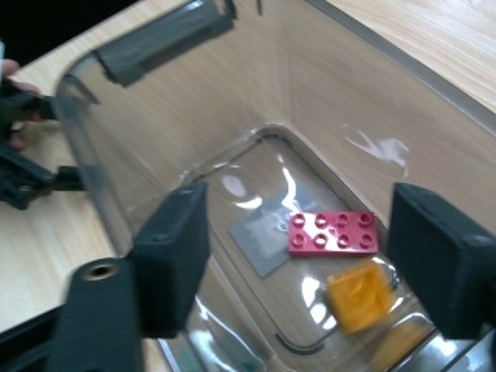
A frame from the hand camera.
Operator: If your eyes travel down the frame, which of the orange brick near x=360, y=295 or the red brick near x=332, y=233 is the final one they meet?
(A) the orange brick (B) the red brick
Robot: A
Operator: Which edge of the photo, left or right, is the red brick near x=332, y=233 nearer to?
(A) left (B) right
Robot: B
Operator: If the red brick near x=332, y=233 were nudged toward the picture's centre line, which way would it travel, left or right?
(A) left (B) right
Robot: A
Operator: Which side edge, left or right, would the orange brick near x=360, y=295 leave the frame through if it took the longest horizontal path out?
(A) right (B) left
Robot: B
